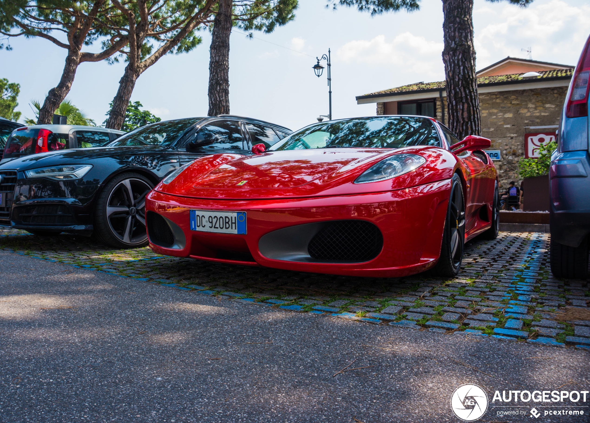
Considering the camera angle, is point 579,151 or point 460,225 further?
point 460,225

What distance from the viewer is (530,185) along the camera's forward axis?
840 cm

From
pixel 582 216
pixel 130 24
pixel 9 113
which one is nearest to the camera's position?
pixel 582 216

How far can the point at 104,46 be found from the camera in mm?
16781

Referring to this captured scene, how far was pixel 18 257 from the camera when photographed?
398cm

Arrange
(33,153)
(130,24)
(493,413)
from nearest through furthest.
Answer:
(493,413)
(33,153)
(130,24)

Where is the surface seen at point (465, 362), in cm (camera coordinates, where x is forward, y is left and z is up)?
(180, -63, -56)

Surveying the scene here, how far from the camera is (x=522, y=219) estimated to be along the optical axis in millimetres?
7180

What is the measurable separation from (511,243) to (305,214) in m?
3.51

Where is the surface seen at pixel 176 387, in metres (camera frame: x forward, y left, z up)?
(1.60, 0.39, -0.58)

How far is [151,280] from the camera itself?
317 cm

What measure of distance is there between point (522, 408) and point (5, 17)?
58.3 feet

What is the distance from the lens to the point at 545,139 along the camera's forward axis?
17.8 m

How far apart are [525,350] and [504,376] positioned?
304mm

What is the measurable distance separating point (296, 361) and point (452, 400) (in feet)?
1.88

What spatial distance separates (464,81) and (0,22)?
48.6 ft

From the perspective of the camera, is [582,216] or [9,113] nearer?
[582,216]

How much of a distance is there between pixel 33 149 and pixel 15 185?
2673 mm

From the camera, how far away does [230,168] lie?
335 cm

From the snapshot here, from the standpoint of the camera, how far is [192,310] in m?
2.47

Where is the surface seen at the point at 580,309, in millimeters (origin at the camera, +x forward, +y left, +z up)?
(2508, -1479, -507)

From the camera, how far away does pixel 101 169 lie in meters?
4.26

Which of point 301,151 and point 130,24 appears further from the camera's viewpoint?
point 130,24
